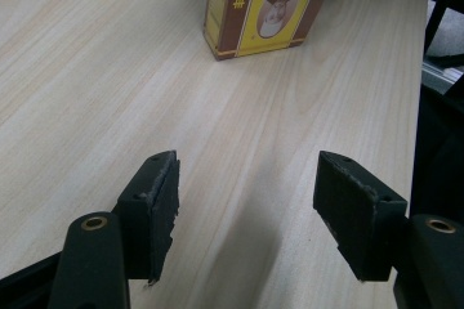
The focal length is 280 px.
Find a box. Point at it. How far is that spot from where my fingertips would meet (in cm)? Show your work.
Where the fingertips would meet: at (248, 170), depth ≈ 11.2 cm
Box: at (250, 26), depth ≈ 14.7 cm
Forward = object depth − fingertip depth = 14.7 − 11.2 = 3.5 cm
Right of the fingertips ≈ 0.5 cm
Down from the fingertips ≈ -7.4 cm
Distance = √(forward² + right² + down²) = √(3.5² + 0.5² + (-7.4)²) = 8.2 cm
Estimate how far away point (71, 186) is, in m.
0.117
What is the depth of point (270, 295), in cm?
11.2
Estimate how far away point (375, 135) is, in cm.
15.9
